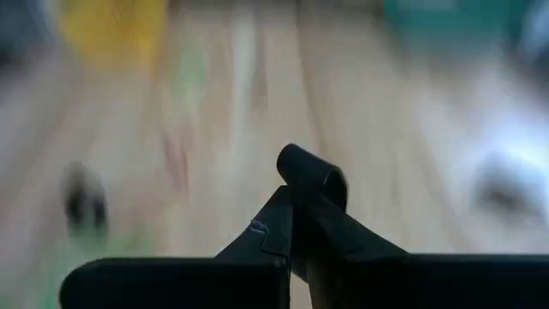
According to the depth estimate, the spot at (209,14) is 0.449m from the camera.
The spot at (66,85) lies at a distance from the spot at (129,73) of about 0.071m.
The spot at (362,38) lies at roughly 0.434m from the camera.
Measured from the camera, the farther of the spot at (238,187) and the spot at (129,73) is the spot at (129,73).
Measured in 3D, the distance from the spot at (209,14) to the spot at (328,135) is 0.297m.
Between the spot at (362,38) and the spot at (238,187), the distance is 0.323m.
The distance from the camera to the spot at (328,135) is 0.308m.
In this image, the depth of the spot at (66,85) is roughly 0.326m.
